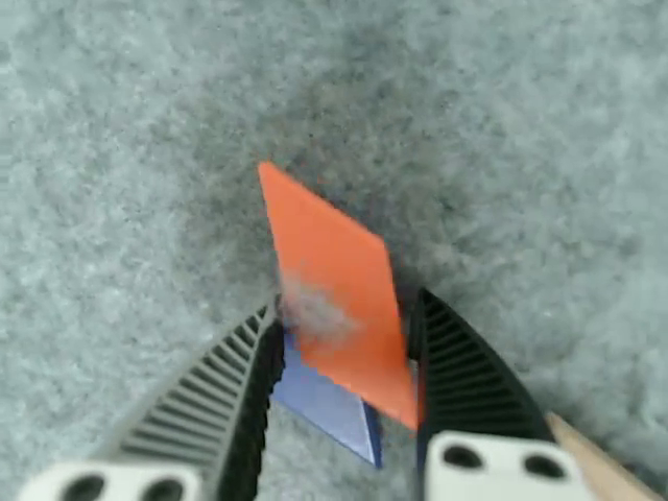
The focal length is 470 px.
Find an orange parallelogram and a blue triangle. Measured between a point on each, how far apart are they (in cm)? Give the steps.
Orange parallelogram: pixel (328, 253), depth ≈ 10.5 cm
Blue triangle: pixel (326, 404), depth ≈ 12.2 cm
Offset across the image ≈ 3.9 cm
Depth offset = 12.2 − 10.5 = 1.7 cm
Distance = √(offset across the image² + depth offset²) = √(3.9² + 1.7²) = 4.3 cm
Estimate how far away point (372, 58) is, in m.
0.114
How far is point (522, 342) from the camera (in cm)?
12.4
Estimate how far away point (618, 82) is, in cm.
11.0
